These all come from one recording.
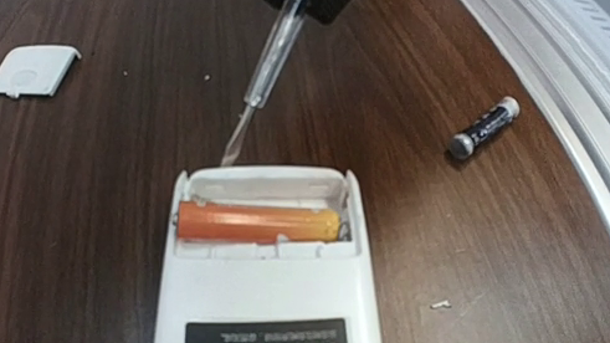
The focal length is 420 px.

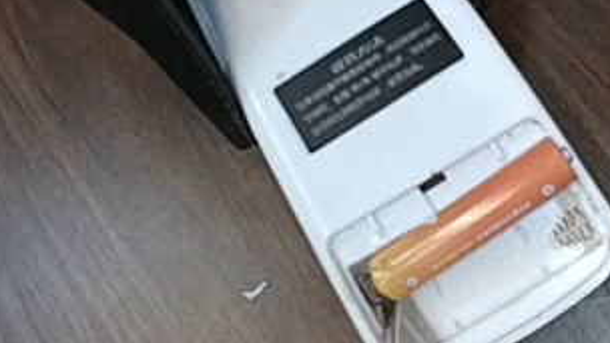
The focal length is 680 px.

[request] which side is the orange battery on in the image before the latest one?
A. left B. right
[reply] A
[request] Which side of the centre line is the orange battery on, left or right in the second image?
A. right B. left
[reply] A
